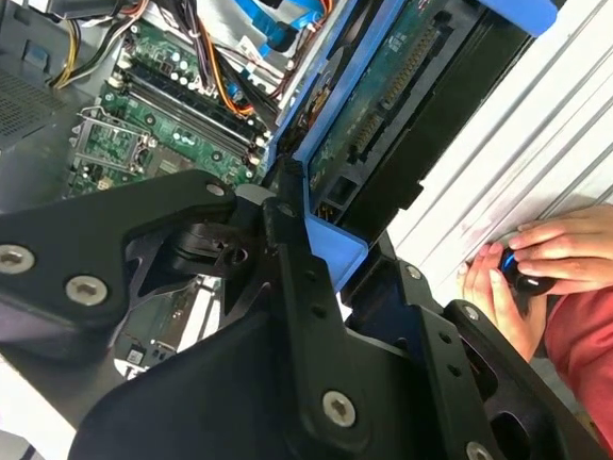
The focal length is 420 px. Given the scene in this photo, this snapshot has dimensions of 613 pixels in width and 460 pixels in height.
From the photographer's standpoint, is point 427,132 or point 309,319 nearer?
point 309,319

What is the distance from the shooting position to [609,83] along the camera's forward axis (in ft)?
1.366

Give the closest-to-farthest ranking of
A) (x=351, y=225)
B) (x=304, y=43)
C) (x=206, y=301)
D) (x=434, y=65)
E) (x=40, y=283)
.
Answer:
(x=40, y=283) → (x=434, y=65) → (x=351, y=225) → (x=304, y=43) → (x=206, y=301)

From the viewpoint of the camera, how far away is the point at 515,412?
0.316 feet

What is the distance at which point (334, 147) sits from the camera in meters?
0.131

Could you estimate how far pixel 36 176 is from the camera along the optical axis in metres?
0.377

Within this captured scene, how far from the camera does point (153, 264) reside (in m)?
0.099

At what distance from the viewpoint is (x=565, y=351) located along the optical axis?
79.1cm

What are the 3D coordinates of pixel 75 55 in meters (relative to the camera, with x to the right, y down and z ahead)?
(-0.207, -0.156, 0.369)

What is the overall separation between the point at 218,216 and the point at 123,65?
0.343 m

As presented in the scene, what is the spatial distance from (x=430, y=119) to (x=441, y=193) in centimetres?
39.0

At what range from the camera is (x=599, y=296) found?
0.723 m

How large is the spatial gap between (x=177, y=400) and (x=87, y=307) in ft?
0.064

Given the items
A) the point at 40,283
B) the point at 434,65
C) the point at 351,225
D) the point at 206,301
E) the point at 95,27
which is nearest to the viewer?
the point at 40,283

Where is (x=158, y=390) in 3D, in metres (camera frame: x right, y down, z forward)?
(-0.021, 0.023, 0.061)

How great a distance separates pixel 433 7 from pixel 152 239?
8.7 cm

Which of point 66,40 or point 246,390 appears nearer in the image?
point 246,390

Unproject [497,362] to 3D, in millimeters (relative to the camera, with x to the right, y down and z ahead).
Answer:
(47, 33, 104)

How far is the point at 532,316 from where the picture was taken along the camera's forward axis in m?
0.503

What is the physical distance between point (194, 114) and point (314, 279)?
36.3 cm

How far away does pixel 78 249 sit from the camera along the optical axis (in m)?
0.071

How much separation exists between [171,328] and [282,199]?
14.62 inches

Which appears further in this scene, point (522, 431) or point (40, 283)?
point (522, 431)
